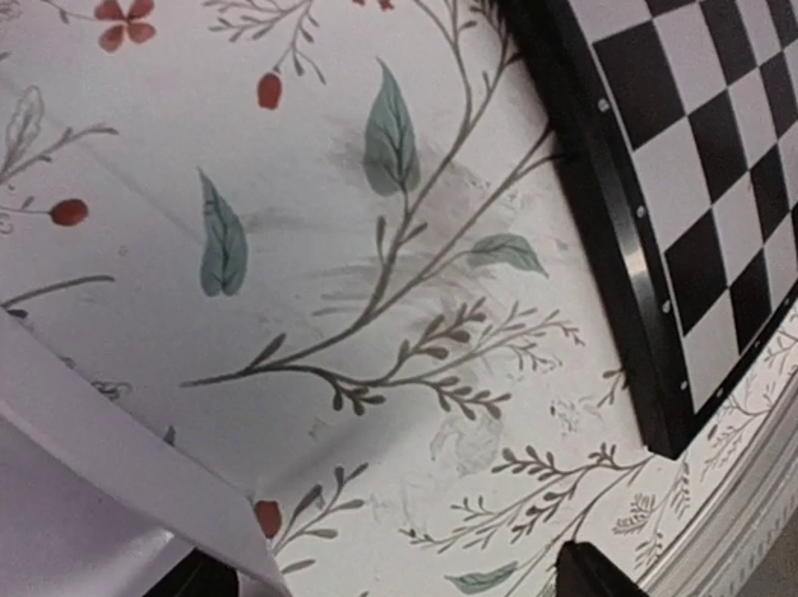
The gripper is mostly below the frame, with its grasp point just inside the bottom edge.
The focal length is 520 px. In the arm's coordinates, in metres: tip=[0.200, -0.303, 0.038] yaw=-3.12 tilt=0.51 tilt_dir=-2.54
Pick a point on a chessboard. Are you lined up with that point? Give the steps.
Chessboard: at (697, 75)
Spot straight below the gripper: (338, 493)
Offset right in the image ≈ 0.114 m
Offset up in the image ≈ 0.118 m
Image right, in the arm's axes = (cos(yaw), sin(yaw)) = (cos(-3.12), sin(-3.12)) = (-1.000, -0.022)
Image up, in the arm's axes = (-sin(yaw), cos(yaw)) = (0.022, -1.000)
Move = offset right × image right + offset up × image up = 0.114 × (-1.000, -0.022) + 0.118 × (0.022, -1.000) = (-0.111, -0.121) m
Goal = tip + move = (0.200, -0.303) + (-0.111, -0.121) = (0.089, -0.424) m
Length of the move = √((-0.111)² + (-0.121)²) = 0.164 m
Lined up (within 0.02 m)? 0.164 ≥ 0.02, so no
